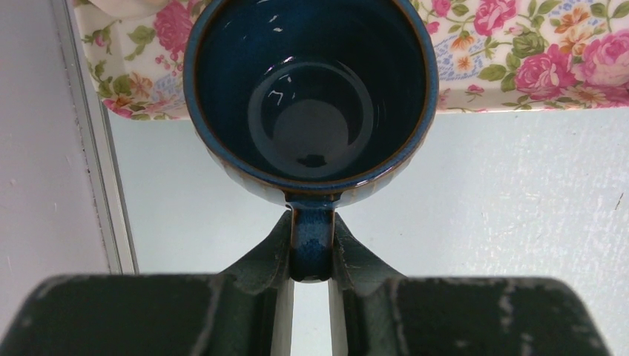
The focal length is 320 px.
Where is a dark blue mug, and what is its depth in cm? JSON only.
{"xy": [311, 83], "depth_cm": 13.9}
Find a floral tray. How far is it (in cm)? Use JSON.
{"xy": [533, 53], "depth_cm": 15.4}
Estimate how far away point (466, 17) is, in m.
0.153
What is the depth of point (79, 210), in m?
0.260
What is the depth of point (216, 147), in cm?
9.6
